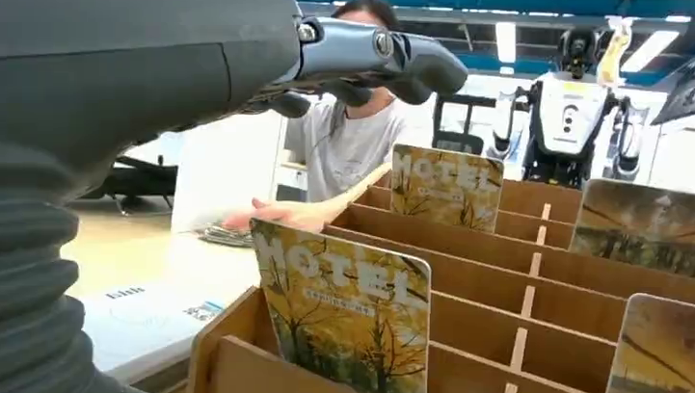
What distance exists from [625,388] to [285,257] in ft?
0.305

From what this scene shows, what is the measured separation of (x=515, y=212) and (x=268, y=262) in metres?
0.139

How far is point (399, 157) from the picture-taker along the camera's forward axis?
0.186 m

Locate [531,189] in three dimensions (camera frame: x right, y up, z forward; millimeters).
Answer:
(93, 4, 206)

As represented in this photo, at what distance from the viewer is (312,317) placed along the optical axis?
0.116 meters

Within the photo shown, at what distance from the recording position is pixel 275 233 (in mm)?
107

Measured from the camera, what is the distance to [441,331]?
0.473 feet

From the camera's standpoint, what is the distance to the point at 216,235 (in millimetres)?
509

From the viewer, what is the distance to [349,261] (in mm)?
99

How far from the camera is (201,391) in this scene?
0.132 m

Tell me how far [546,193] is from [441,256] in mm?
77

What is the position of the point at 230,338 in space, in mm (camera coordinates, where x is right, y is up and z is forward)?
(-37, -45, 131)

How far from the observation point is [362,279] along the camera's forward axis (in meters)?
0.100

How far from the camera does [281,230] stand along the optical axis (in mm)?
105

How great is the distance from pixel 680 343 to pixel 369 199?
0.142m

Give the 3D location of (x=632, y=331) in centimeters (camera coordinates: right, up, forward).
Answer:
(7.1, -3.4, 10.0)
